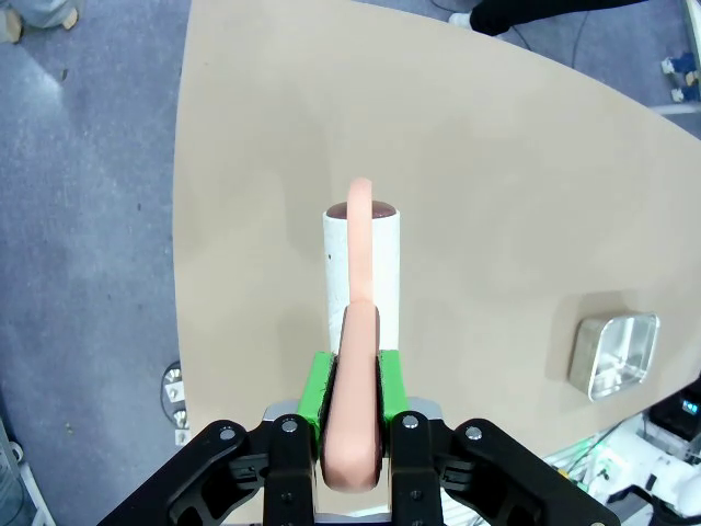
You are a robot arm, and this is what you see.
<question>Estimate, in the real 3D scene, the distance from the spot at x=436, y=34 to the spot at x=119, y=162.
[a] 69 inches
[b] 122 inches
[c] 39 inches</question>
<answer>c</answer>
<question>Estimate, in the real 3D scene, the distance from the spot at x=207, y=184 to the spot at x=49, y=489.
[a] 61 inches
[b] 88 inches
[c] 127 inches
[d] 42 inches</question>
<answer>a</answer>
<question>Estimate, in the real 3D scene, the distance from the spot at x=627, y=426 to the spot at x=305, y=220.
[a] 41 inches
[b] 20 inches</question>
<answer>a</answer>
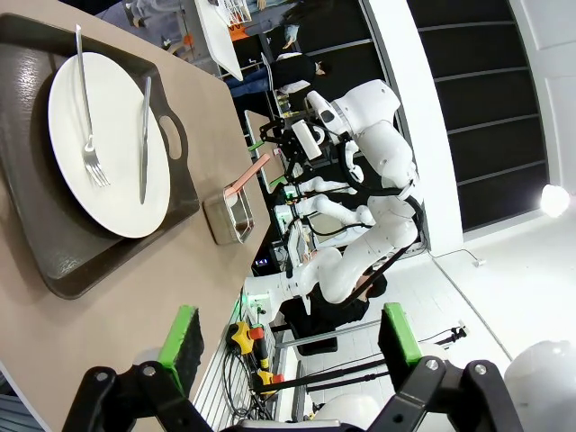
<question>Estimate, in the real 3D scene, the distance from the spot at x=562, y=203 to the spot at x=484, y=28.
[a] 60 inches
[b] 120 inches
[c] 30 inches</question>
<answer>b</answer>
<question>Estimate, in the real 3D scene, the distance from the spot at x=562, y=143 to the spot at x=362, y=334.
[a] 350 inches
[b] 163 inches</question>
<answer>b</answer>
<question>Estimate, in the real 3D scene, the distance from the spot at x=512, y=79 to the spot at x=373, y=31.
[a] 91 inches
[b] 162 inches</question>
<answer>a</answer>
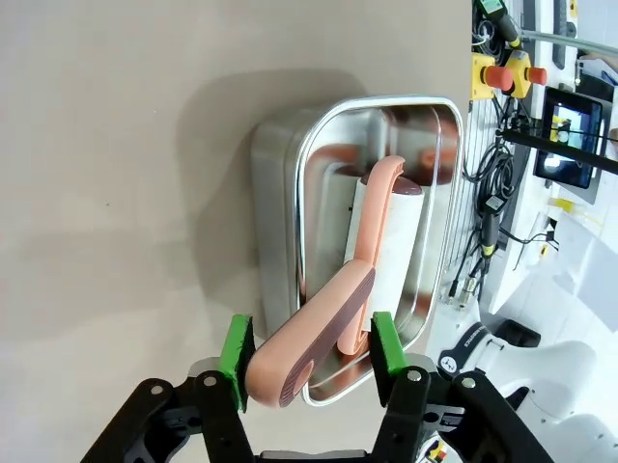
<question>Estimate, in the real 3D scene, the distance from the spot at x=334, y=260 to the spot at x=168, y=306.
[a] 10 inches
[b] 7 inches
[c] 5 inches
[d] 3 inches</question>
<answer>c</answer>
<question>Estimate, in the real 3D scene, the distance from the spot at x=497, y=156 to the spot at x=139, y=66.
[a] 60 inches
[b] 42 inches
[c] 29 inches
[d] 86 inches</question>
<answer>c</answer>
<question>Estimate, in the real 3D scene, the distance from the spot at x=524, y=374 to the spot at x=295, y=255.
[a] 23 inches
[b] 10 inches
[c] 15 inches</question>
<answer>a</answer>
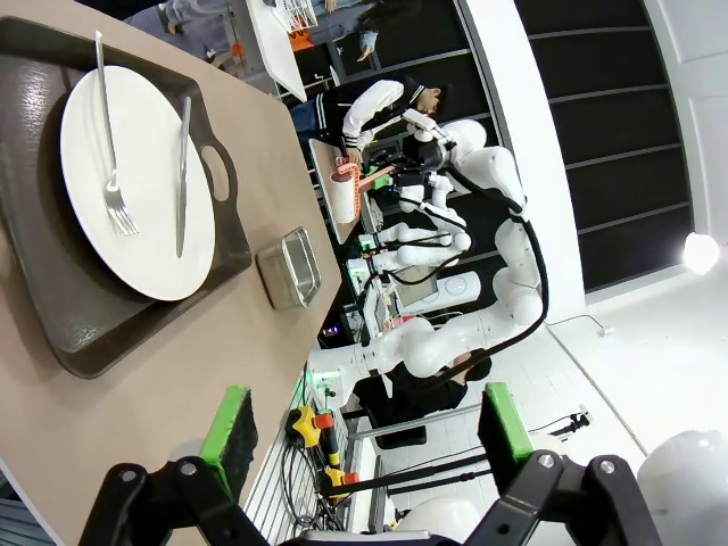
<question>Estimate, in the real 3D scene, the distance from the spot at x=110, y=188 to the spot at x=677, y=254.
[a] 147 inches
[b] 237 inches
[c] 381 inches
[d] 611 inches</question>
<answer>b</answer>
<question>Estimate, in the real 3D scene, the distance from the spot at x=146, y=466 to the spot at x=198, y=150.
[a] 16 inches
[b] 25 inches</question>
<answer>a</answer>
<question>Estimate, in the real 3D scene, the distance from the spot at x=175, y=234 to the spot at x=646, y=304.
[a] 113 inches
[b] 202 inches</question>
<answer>b</answer>
